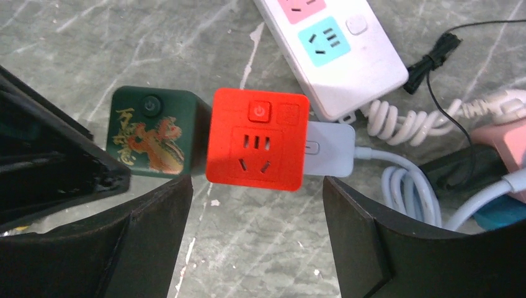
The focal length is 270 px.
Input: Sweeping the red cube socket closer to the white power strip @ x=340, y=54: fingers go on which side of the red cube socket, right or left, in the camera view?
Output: left
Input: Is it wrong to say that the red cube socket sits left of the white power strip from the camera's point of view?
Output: no
